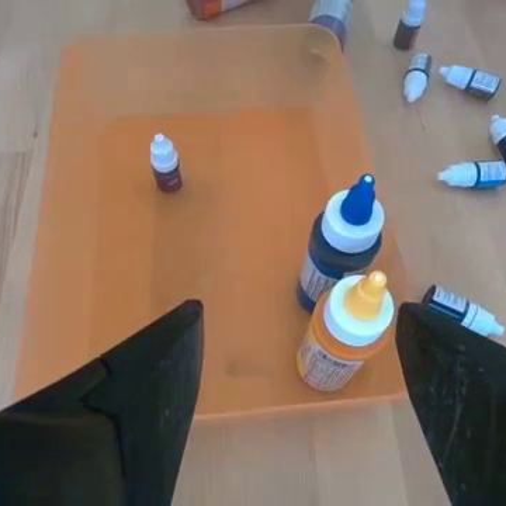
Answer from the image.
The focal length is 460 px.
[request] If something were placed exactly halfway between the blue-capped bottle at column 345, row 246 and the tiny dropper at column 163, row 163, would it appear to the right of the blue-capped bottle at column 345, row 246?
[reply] no
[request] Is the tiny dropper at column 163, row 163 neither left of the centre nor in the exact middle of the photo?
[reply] no
